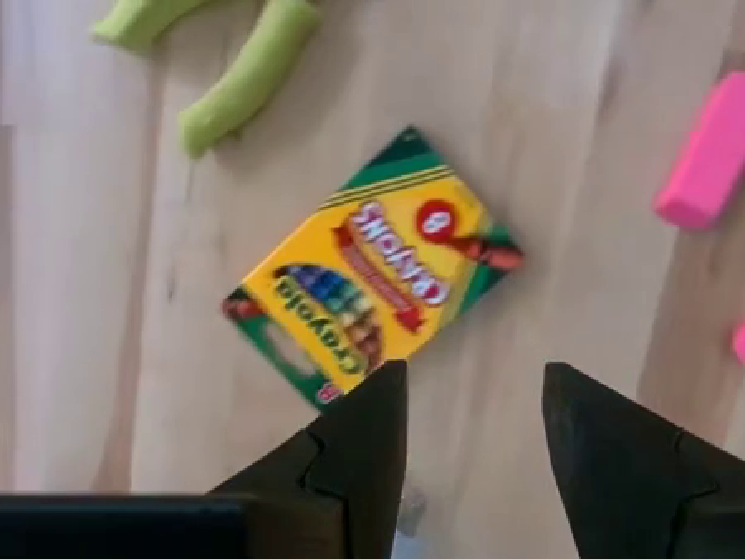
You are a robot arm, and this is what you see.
**Question:** whats the distance to the crayon box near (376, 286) from the gripper fingers
Use centimetres. Roughly is fine. Just the number.
**Answer:** 12

